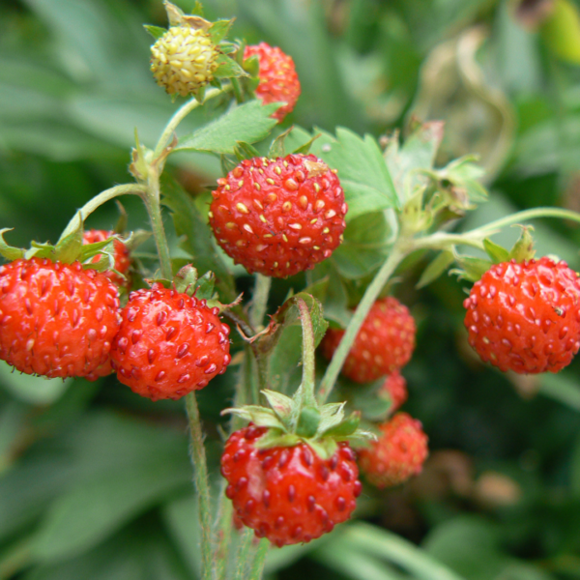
The strawberry stem @ (359, 319): how long?
Answer:
0.8 inches
What would you say the width of the wild strawberry @ (288, 487) is?
Answer:
0.5 inches
How far does the strawberry stem @ (359, 319) lie from the point of view of this shot?
Answer:
3.9 inches
what depth is the wild strawberry @ (288, 487) at
Answer:
3.4 inches
Work out how far the unripe yellow-green strawberry @ (184, 60) is from the camera's viewpoint.
Answer:
3.6 inches
